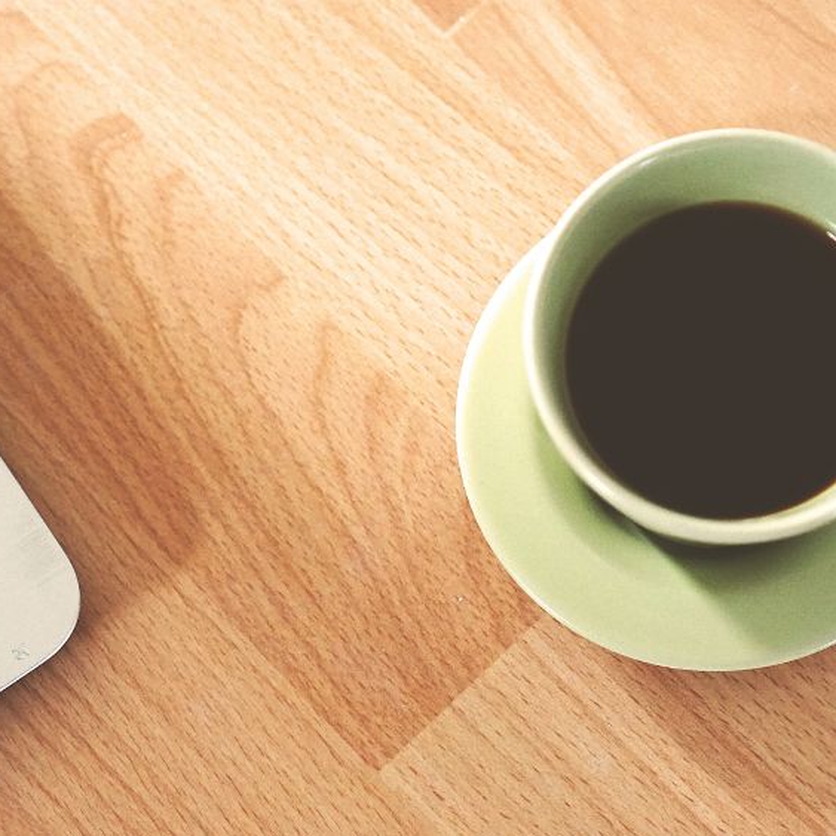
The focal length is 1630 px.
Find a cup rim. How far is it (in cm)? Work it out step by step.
Pixel: (625, 493)
Edges: (682, 539), (759, 129)
Span in the image = sqrt((759 - 682)^2 + (539 - 129)^2) = 417 px
Actual span ≈ 9.1 cm
Distance from the camera = focal length * actual span / span in the image = 1630 * 9.1 / 417 = 35.6 cm
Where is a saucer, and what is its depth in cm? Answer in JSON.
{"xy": [663, 572], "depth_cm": 39.9}
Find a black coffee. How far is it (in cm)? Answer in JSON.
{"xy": [728, 360], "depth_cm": 40.6}
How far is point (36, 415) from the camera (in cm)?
43.6
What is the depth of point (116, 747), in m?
0.432
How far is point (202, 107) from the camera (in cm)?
43.9
